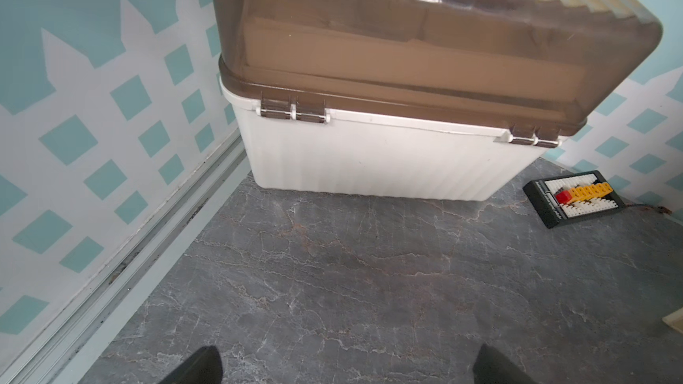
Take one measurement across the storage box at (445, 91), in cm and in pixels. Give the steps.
Real size ≈ 30.7 cm
Endpoints: (224, 91), (611, 91)
Size in the image = 611 - 224 = 387 px
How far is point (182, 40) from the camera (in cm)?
26.9
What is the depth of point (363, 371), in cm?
24.5
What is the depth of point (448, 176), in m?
0.296
